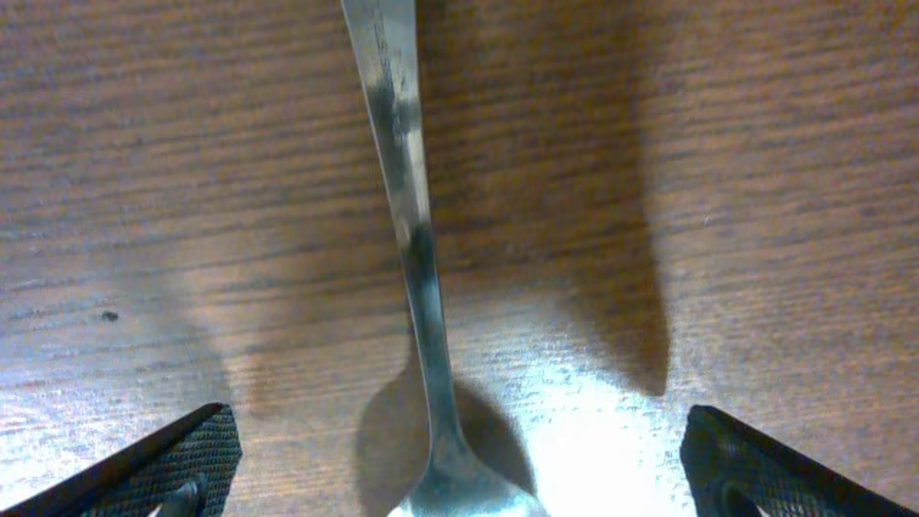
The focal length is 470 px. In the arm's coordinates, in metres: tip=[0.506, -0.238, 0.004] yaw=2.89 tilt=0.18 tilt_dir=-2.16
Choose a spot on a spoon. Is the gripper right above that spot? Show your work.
Spoon: pixel (461, 488)
Where the gripper would land: (452, 405)
Offset right in the picture ≈ 0.002 m
Offset up in the picture ≈ -0.016 m
Picture right, in the arm's axes = (cos(yaw), sin(yaw)) = (cos(2.89), sin(2.89)) = (-0.969, 0.249)
Picture up, in the arm's axes = (-sin(yaw), cos(yaw)) = (-0.249, -0.969)
Move = offset right × picture right + offset up × picture up = 0.002 × (-0.969, 0.249) + (-0.016) × (-0.249, -0.969) = (0.002, 0.016) m
Target = tip + move = (0.506, -0.238) + (0.002, 0.016) = (0.508, -0.222) m
Length of the move = √(0.002² + 0.016²) = 0.016 m
Lined up (within 0.02 m)? 0.016 < 0.02, so yes
